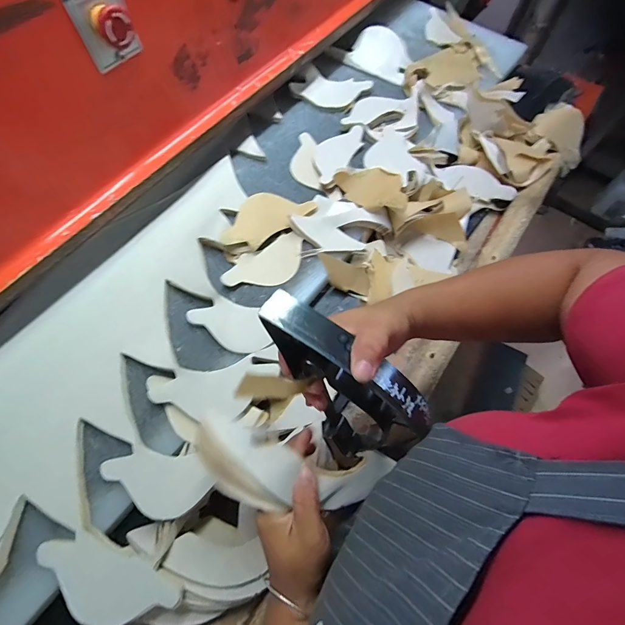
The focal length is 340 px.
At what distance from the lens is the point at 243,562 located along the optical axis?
384mm

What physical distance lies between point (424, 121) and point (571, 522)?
71.8 centimetres

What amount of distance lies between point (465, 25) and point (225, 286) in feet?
2.872

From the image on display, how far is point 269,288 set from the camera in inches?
21.13

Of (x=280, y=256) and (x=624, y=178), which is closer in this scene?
(x=280, y=256)

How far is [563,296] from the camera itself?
330mm

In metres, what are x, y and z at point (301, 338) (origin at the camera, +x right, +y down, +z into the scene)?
(-0.009, 0.021, 0.273)

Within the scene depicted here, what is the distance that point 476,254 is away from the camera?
584mm

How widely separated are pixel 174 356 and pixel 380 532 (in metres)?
0.344

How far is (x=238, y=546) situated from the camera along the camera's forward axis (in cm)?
39.8

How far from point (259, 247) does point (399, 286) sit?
0.229 metres

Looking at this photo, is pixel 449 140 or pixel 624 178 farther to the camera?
pixel 624 178

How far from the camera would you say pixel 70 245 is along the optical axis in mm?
463

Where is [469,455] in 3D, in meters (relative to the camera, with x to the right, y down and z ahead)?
(0.107, 0.097, 0.234)

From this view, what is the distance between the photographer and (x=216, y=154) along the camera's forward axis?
0.650 meters

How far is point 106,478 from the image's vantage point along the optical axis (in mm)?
414

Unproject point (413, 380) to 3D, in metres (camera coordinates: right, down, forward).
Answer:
(0.136, 0.092, 0.464)

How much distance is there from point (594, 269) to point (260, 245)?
0.420m

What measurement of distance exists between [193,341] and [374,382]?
0.319 meters

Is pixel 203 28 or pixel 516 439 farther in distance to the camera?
pixel 203 28

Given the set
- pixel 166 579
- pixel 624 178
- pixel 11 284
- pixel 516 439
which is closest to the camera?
pixel 516 439

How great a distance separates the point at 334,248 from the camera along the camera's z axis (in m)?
0.559

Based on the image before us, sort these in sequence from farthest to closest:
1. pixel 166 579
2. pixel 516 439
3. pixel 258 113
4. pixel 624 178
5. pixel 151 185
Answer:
pixel 624 178, pixel 258 113, pixel 151 185, pixel 166 579, pixel 516 439
